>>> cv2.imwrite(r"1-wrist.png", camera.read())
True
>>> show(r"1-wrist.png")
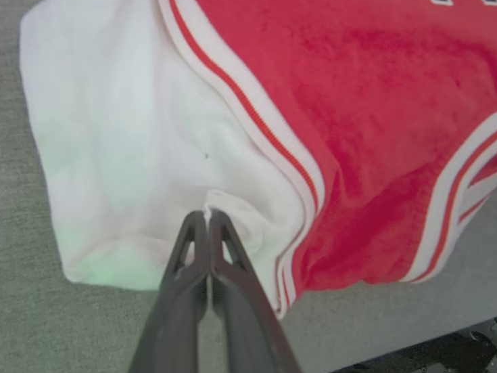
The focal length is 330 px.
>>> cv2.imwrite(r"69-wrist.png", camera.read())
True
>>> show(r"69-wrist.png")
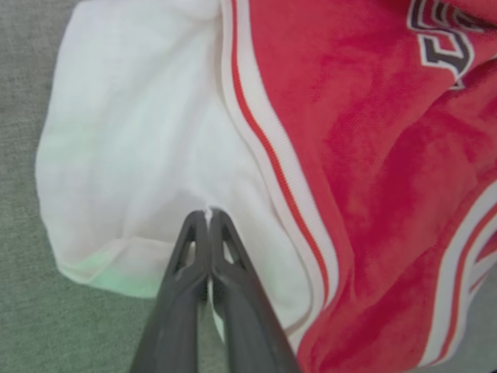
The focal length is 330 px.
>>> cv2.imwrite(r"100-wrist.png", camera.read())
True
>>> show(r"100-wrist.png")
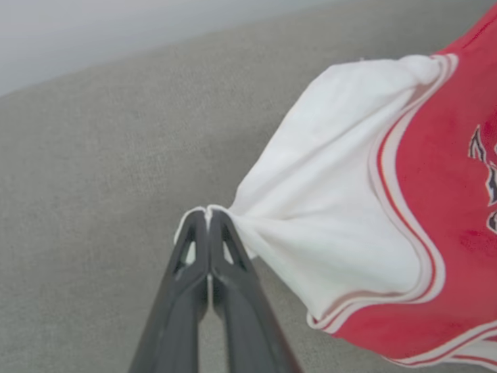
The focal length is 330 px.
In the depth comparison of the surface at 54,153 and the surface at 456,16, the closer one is the surface at 54,153.
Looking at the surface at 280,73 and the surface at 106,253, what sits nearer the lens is the surface at 106,253.
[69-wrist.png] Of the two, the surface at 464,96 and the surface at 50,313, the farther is the surface at 464,96.
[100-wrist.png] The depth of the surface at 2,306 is 10.2 inches.
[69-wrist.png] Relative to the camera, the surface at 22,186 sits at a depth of 3.9 inches.
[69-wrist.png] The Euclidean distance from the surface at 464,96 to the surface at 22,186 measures 7.5 inches.
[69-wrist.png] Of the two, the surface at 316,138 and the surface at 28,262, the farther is the surface at 316,138.
